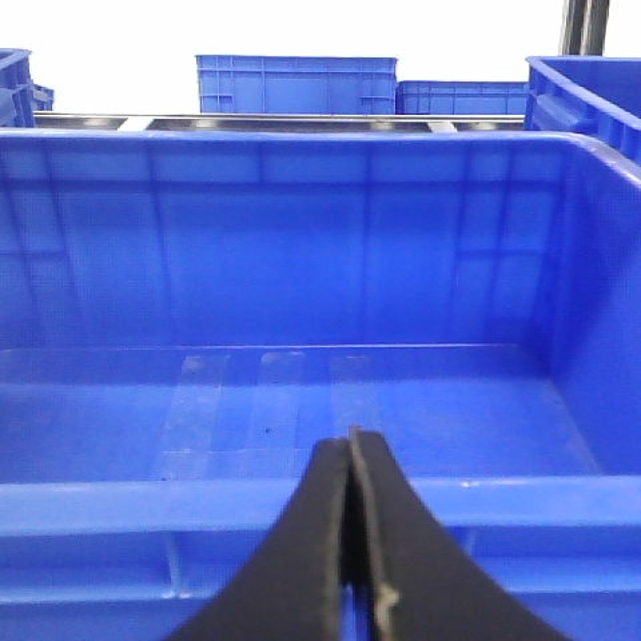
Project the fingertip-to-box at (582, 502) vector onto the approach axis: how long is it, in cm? 2.7
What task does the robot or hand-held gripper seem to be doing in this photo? It seems to be reaching toward an empty plastic bin, perhaps to pick something up or put something in.
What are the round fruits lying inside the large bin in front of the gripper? There are no fruits in the large bin, which looks empty apart from some faint strips and specks on its floor.
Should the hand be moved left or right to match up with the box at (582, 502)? right
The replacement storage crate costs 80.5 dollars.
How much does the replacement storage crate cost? The replacement storage crate costs 80.5 dollars.
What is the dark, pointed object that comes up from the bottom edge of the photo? It is the gripper, with its two dark fingers close together at the tip.
